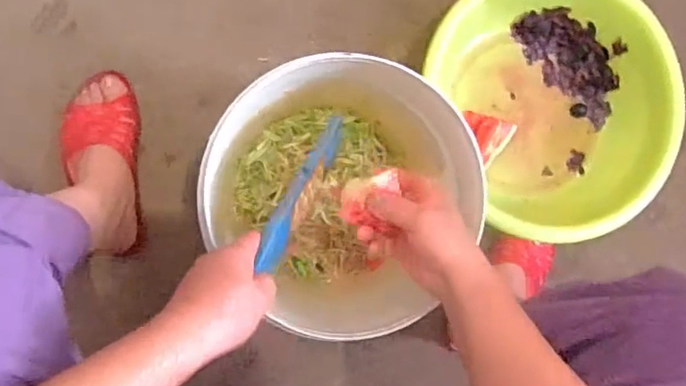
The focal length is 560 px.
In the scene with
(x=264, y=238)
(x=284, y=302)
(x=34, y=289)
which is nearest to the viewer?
(x=34, y=289)

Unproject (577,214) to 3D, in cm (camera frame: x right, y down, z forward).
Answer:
(33.3, 3.1, 79.1)

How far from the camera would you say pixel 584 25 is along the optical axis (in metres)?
0.76

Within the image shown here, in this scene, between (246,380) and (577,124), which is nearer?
(246,380)

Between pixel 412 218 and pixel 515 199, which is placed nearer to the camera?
pixel 412 218

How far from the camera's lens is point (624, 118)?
769mm

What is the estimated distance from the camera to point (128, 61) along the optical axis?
73.5 centimetres

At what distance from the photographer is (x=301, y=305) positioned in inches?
26.09

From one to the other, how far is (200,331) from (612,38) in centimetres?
67.6

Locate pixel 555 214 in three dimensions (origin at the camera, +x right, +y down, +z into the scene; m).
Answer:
(0.305, 0.032, 0.798)

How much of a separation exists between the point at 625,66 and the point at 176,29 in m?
0.61

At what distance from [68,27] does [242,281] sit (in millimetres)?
505

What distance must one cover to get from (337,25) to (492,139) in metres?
0.25

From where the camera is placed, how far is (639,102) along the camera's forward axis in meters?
0.75

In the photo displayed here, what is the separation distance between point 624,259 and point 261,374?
0.55m

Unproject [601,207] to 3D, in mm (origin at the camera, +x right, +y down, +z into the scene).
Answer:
(358, 20, 772)

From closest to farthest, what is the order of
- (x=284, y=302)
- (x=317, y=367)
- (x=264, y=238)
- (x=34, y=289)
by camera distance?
(x=34, y=289), (x=264, y=238), (x=284, y=302), (x=317, y=367)

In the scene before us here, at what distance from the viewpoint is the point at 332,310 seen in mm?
666

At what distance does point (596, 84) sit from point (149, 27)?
0.62 meters

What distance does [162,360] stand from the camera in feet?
1.09

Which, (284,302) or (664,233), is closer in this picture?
(284,302)

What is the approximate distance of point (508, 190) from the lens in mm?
808

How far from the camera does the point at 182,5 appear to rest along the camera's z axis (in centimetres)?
75.3
